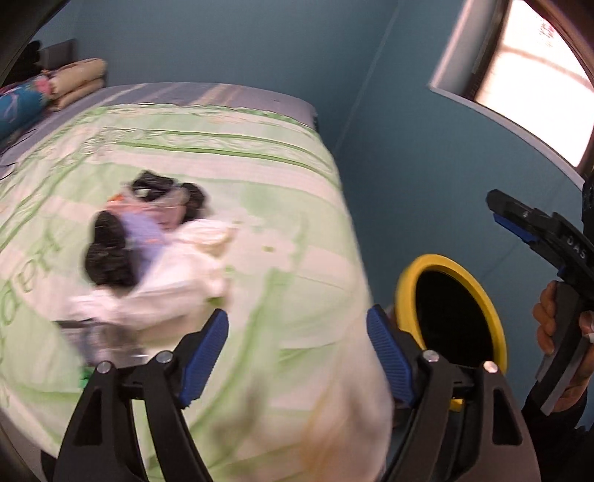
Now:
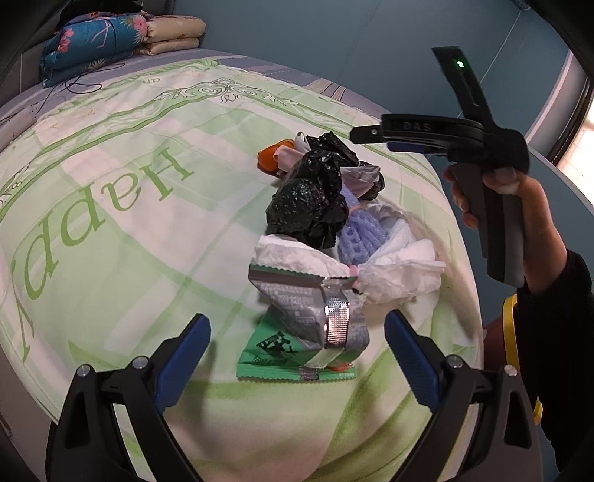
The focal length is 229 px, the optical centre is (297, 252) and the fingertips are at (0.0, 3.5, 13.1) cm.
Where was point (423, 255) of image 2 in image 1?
[173, 278]
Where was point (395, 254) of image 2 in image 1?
[144, 286]
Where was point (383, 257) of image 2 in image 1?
[137, 290]
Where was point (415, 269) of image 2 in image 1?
[156, 296]
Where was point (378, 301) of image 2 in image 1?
[141, 328]
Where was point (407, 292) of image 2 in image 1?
[167, 315]
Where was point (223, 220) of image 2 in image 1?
[73, 283]
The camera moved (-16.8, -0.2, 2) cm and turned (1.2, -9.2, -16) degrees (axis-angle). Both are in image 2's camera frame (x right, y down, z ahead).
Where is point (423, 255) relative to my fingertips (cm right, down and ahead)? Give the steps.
Same point in image 1: (173, 278)
Lens distortion: too large to triangulate
Depth ≈ 15.3 cm
Right of the camera ≈ 9.5 cm
Down from the camera ≈ 0.2 cm
From the fingertips = (right, down, depth) − fingertips = (9.5, 0.2, 15.3) − (0.0, 3.5, 13.1) = (9.5, -3.3, 2.2) cm
Between the fingers? no
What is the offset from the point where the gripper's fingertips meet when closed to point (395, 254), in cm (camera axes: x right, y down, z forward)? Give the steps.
Same point in image 1: (144, 286)
Lens distortion: too large to triangulate
Depth ≈ 14.6 cm
Right of the camera ≈ 6.7 cm
Down from the camera ≈ 0.2 cm
From the fingertips = (right, down, depth) − fingertips = (6.7, 0.2, 14.6) − (0.0, 3.5, 13.1) = (6.7, -3.3, 1.5) cm
Between the fingers? no
